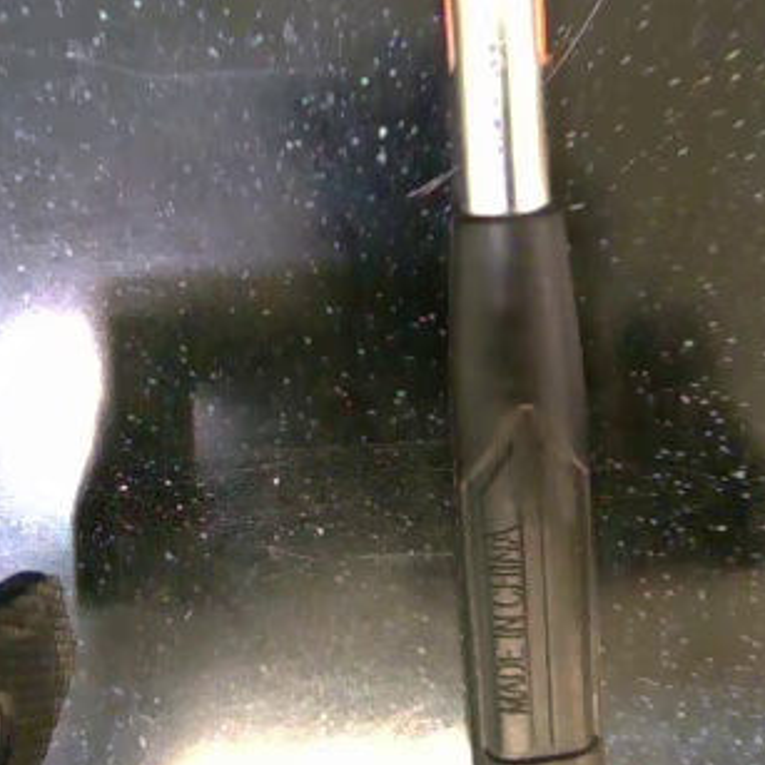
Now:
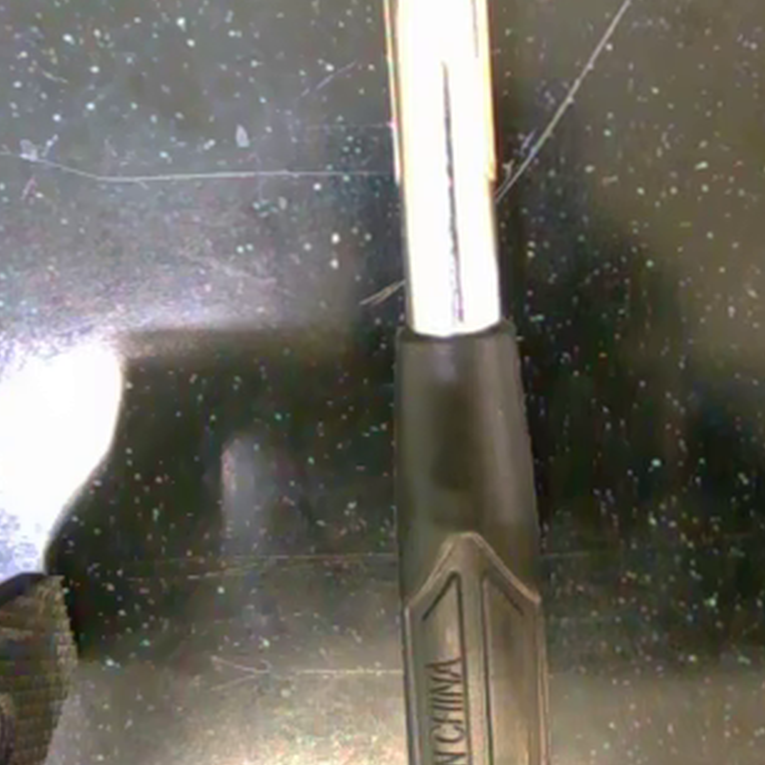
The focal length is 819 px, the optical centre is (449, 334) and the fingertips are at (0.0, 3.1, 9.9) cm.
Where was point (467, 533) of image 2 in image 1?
[524, 406]
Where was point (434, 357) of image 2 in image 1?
[490, 237]
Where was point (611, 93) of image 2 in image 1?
out of view
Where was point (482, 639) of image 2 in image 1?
[538, 507]
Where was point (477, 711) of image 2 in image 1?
[533, 576]
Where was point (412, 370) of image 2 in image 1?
[468, 251]
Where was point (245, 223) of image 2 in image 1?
[294, 119]
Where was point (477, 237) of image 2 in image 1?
[528, 119]
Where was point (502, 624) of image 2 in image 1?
[556, 493]
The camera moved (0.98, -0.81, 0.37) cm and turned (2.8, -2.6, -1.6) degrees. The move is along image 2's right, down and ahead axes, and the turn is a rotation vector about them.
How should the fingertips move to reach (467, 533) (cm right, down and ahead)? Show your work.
Same point in image 1: (524, 406)
Lens distortion: small
Corrected for the turn = (524, 406) rotated by (-2.8, 2.6, 1.6) degrees = (560, 450)
Disparity in x = 560 − 467 = 93 px
Pixels from centre = 560 − 449 = 111 px
Depth = (focal length × move right − pixels from centre × move ahead) / disparity = (819 × 0.98 − 111 × 0.37) / 93 = (802.62 − 41.07) / 93 = 761.55 / 93 = 8.2 cm
Right of the camera = (x − centre x) × depth / focal length = (467 − 449) × 8.2 / 819 = 0.2 cm
Down from the camera = (y − centre y) × depth / focal length = (533 − 334) × 8.2 / 819 = 2.0 cm
Offset = (right, down, depth) − fingertips = (0.2, 2.0, 8.2) − (0.0, 3.1, 9.9) = (0.2, -1.1, -1.7) cm
If I closed now, would that point be between the fingertips? maybe
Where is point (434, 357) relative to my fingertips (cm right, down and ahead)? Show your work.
Same point in image 1: (490, 237)
Lens distortion: small
Corrected for the turn = (490, 237) rotated by (-2.8, 2.6, 1.6) degrees = (529, 279)
Disparity in x = 529 − 434 = 95 px
Pixels from centre = 529 − 449 = 80 px
Depth = (focal length × move right − pixels from centre × move ahead) / disparity = (819 × 0.98 − 80 × 0.37) / 95 = (802.62 − 29.6) / 95 = 773.02 / 95 = 8.1 cm
Right of the camera = (x − centre x) × depth / focal length = (434 − 449) × 8.1 / 819 = -0.1 cm
Down from the camera = (y − centre y) × depth / focal length = (357 − 334) × 8.1 / 819 = 0.2 cm
Offset = (right, down, depth) − fingertips = (-0.1, 0.2, 8.1) − (0.0, 3.1, 9.9) = (-0.1, -2.9, -1.8) cm
If I closed now, would that point be between the fingertips? no
